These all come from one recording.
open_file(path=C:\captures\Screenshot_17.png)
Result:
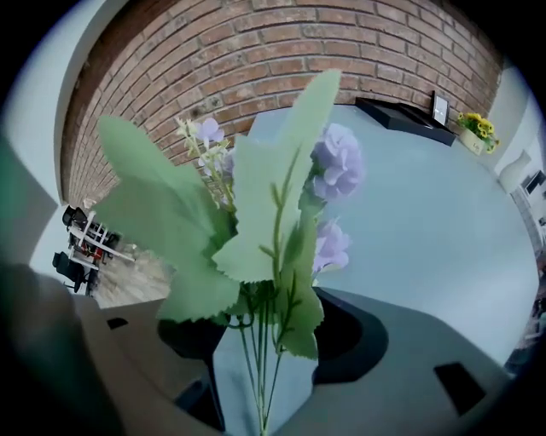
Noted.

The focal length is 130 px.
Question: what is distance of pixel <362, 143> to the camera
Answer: 204 mm

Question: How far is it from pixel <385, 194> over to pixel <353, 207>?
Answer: 59 mm

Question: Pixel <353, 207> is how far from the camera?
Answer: 147 mm

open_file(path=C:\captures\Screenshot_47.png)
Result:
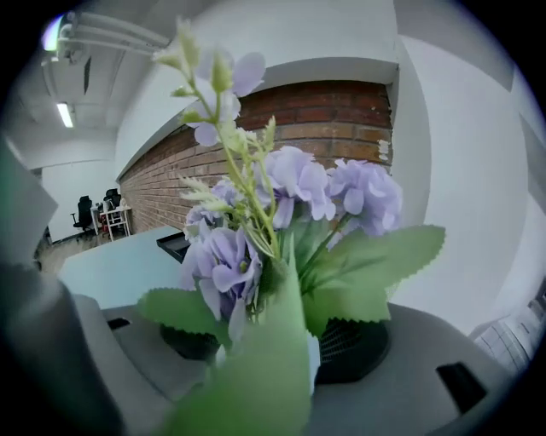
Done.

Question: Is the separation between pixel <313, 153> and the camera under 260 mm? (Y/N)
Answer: N

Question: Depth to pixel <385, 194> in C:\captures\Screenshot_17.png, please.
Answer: 144 mm

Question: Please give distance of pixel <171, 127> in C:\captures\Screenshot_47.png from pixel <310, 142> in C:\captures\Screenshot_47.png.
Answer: 821 mm

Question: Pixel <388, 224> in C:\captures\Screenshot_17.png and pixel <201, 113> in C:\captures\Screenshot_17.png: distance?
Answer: 665 mm

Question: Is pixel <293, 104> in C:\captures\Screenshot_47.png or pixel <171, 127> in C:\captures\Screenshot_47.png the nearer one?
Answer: Pixel <293, 104> in C:\captures\Screenshot_47.png

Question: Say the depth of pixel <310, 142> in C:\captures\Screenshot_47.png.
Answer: 362 mm

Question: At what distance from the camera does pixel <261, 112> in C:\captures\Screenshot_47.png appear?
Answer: 404 mm

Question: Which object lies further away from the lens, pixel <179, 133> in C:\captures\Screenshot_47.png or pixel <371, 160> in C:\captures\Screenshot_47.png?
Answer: Pixel <179, 133> in C:\captures\Screenshot_47.png

